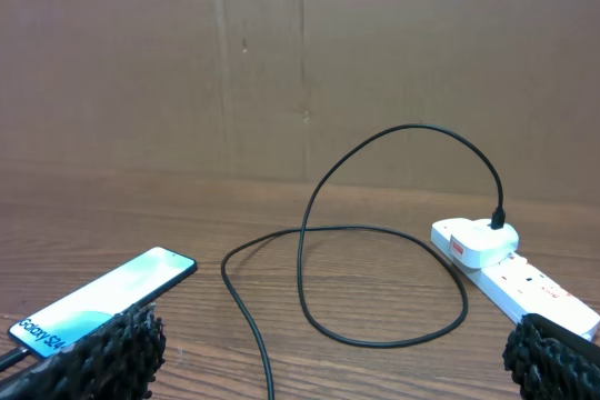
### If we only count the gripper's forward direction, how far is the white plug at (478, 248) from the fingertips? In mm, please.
245 millimetres along the approach axis.

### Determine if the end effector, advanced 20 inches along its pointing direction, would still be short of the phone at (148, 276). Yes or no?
no

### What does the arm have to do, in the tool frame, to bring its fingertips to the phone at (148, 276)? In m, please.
The gripper should go 0.216 metres left, 0.170 metres down and 0.249 metres forward.

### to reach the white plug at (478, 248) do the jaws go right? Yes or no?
yes

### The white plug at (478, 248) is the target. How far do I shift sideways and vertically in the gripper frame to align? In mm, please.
It's 137 millimetres right and 129 millimetres down.

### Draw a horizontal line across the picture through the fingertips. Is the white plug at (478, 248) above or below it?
In the picture, the white plug at (478, 248) is above the fingertips.

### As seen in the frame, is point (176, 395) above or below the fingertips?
In the frame, point (176, 395) is below the fingertips.

